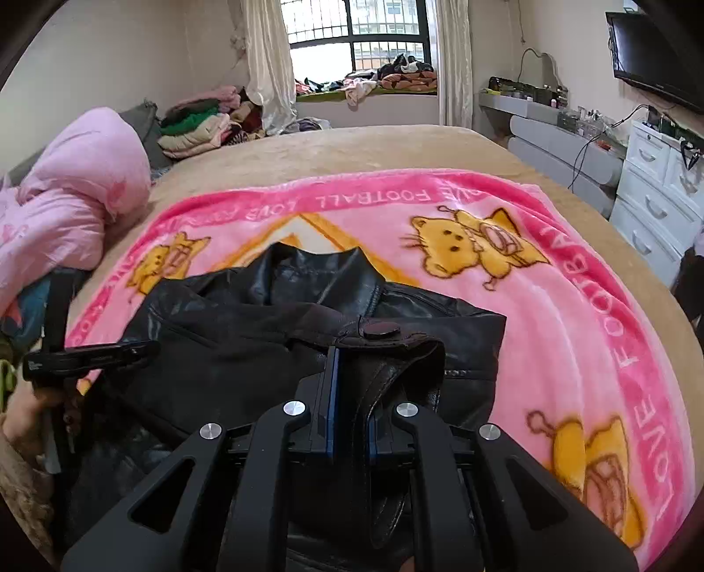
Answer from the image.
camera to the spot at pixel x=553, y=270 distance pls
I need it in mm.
305 mm from the camera.

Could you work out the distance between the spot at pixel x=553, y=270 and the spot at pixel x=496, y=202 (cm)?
That's roughly 20.7 cm.

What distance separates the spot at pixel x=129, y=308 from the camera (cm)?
It's roughly 36.0 cm from the lens.

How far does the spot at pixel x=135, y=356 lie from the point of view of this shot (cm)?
About 22.3 cm from the camera.

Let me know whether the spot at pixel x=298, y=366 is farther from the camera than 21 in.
nope

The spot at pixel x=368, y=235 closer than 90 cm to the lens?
yep

